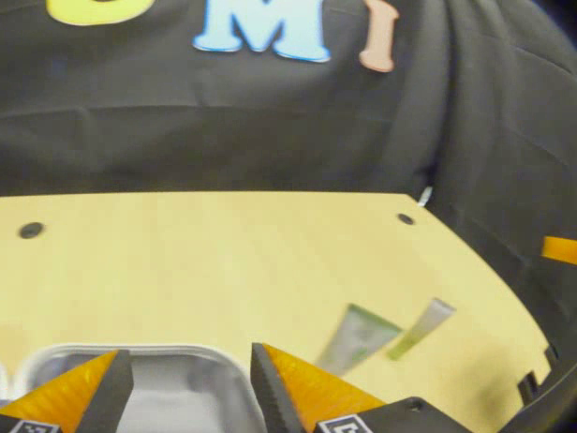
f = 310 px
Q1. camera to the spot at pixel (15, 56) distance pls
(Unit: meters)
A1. 0.504

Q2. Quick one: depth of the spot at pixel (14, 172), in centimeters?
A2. 65.8

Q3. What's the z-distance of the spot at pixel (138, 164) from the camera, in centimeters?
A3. 85.1

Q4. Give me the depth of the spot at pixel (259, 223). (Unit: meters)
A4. 0.686

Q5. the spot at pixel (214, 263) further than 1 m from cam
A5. No.

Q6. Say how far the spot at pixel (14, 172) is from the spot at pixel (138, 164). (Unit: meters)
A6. 0.440

